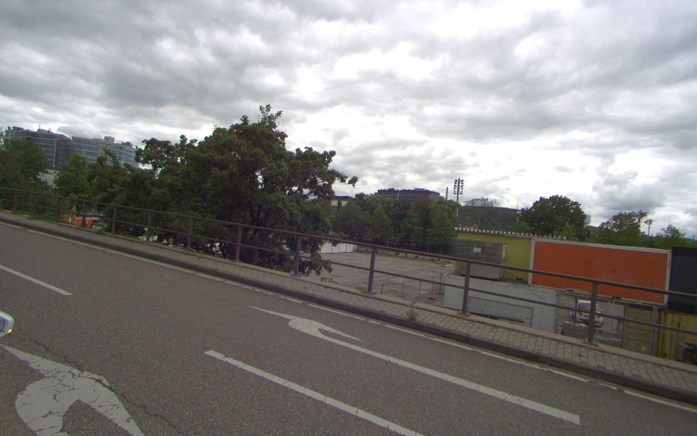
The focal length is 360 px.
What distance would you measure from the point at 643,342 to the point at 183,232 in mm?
21430

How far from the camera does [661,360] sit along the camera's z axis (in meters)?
17.2

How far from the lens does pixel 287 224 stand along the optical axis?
10.9 metres

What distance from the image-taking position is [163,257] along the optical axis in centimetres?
960

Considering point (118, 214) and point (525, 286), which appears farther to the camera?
point (525, 286)

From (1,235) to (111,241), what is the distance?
2.94 m

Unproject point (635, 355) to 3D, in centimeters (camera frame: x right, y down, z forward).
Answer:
(1416, 611, 1781)

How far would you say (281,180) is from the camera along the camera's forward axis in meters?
11.6

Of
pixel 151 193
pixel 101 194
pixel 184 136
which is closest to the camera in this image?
pixel 151 193

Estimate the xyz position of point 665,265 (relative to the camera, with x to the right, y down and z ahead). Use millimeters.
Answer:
(15242, 1731, 17297)

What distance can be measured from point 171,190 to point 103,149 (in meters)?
3.75

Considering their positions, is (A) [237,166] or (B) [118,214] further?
(B) [118,214]

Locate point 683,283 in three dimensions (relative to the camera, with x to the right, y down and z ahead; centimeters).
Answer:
(1578, 253, 1695)

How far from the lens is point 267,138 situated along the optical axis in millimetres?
12144

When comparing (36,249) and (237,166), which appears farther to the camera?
(237,166)

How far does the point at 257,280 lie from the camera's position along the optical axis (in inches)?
320

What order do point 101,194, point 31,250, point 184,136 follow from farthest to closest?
point 184,136 > point 101,194 > point 31,250

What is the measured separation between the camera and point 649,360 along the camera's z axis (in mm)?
17461

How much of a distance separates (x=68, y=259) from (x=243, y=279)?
13.4ft

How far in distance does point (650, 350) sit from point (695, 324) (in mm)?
2177

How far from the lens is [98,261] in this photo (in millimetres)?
8456

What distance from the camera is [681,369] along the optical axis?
1555 centimetres

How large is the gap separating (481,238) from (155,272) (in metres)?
20.3
